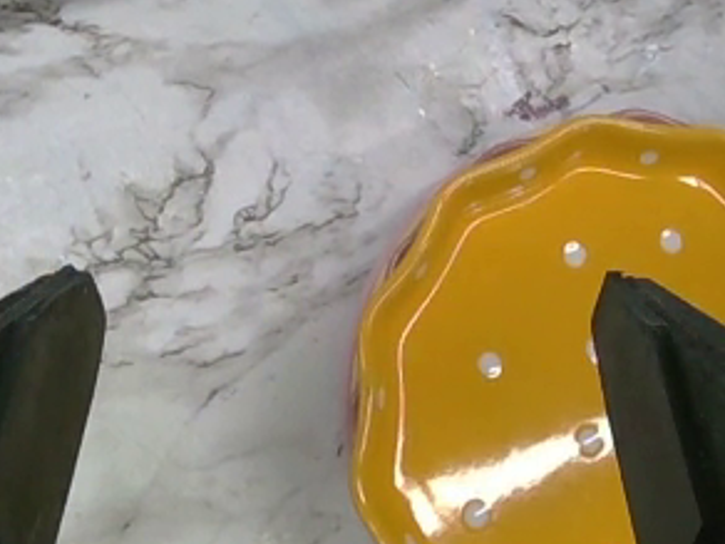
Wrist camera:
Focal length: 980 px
* **estimated depth of the spot at pixel [328, 537]:** 36.4 centimeters
* **the spot at pixel [68, 175] to the spot at pixel [256, 309] dist:** 8.3 centimeters
* **camera range to the spot at pixel [68, 175]:** 35.1 centimeters
* **viewer distance to the spot at pixel [599, 388]:** 32.7 centimeters
* **farther item, the spot at pixel [58, 507] vs the spot at pixel [256, 309]:** The spot at pixel [256, 309]
